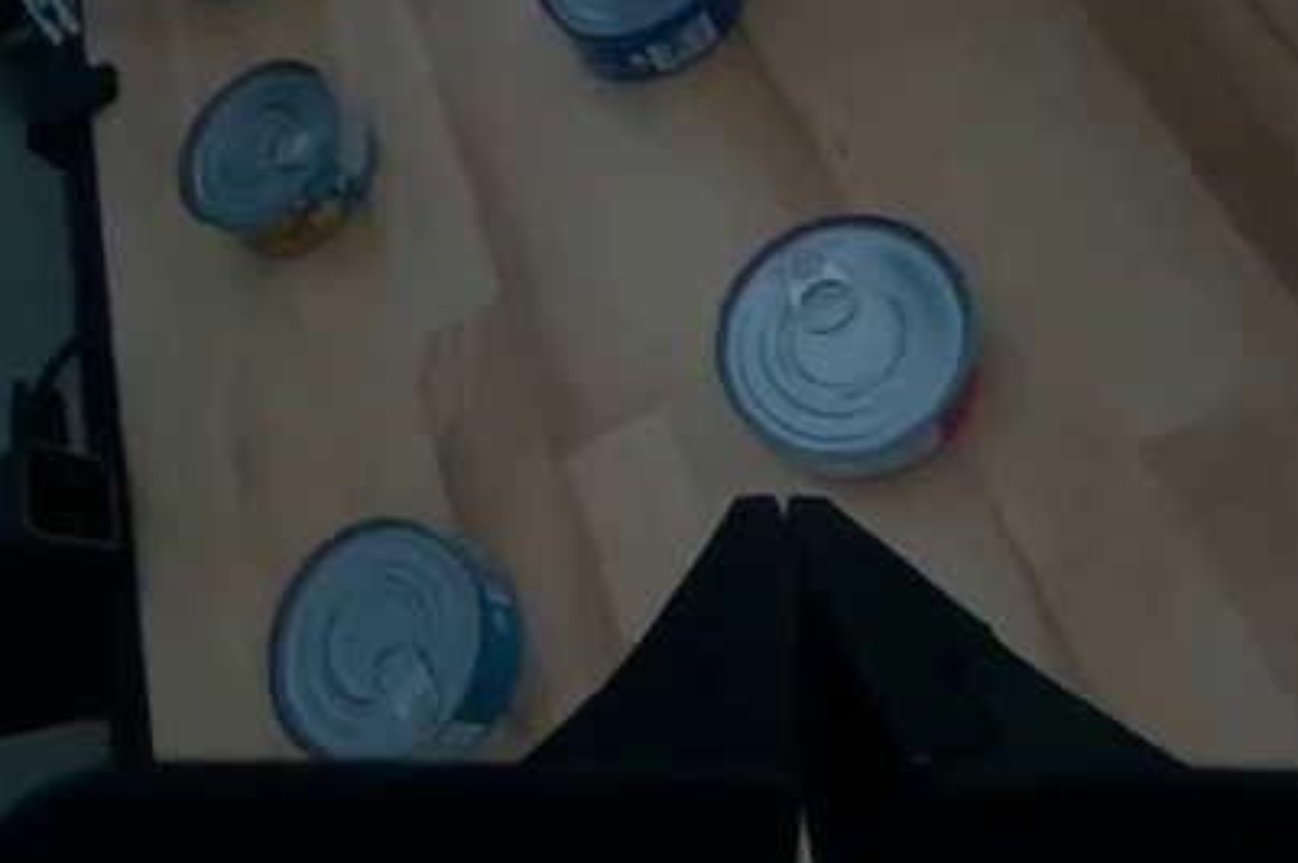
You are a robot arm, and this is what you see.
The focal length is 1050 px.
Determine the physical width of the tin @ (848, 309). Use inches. 3.3in
